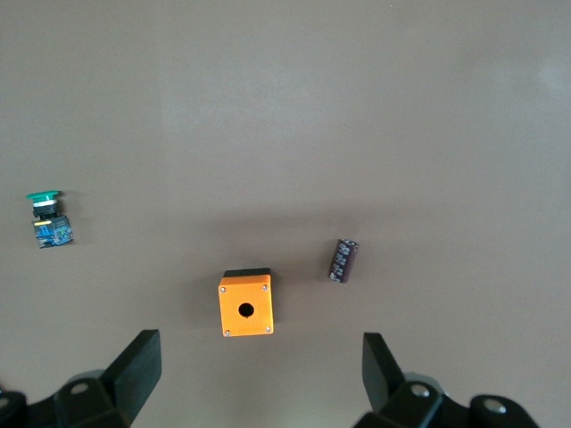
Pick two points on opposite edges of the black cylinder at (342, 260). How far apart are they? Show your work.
Actual span ≈ 6.6 cm
Edge pixels: (336, 282), (349, 240)
Span in the image = sqrt((349 - 336)^2 + (282 - 240)^2) = 44 px
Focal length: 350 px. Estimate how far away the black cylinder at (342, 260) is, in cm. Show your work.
Distance from the camera = focal length * actual span / span in the image = 350 * 6.6 / 44 = 52.5 cm
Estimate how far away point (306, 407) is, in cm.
59.2
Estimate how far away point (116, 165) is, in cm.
50.0
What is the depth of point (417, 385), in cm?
10.6
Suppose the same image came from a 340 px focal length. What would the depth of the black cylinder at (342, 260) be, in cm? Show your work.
Distance from the camera = focal length * actual span / span in the image = 340 * 6.6 / 44 = 51.0 cm
